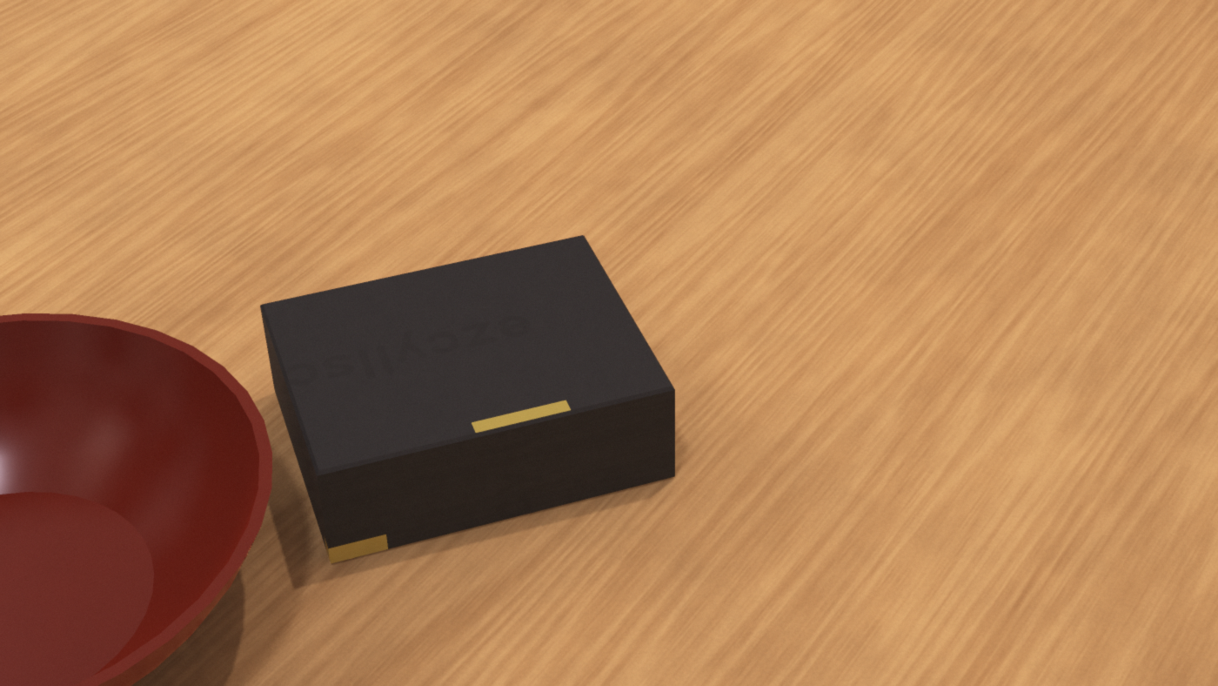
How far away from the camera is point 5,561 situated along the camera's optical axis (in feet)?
1.46

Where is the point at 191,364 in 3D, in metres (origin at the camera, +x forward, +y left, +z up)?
(0.456, 0.102, -0.005)

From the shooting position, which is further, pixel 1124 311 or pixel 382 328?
pixel 1124 311

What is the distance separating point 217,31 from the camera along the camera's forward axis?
65.7 centimetres

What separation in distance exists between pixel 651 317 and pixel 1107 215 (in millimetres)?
145

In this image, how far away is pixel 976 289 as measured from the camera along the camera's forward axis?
0.53m

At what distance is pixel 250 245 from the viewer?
1.819 ft

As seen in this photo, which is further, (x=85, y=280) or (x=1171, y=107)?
(x=1171, y=107)

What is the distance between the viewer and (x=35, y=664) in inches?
16.53

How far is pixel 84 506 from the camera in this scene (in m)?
0.46

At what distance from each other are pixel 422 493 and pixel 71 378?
99 mm

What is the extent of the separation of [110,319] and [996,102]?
0.30m

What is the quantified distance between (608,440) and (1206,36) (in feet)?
1.00

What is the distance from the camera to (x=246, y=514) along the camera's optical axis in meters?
0.42

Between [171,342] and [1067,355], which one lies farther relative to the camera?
[1067,355]

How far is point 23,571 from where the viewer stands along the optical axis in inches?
17.45

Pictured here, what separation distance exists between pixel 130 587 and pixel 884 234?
0.24 meters

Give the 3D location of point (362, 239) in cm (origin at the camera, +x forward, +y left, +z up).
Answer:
(55.5, 7.4, 3.1)

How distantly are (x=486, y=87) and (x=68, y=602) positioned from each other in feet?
0.83

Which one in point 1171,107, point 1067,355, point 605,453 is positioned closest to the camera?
point 605,453

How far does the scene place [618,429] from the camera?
17.85 inches

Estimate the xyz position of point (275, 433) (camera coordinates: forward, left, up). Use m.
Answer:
(0.487, 0.087, -0.024)

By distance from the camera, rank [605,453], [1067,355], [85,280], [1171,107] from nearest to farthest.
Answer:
[605,453]
[1067,355]
[85,280]
[1171,107]
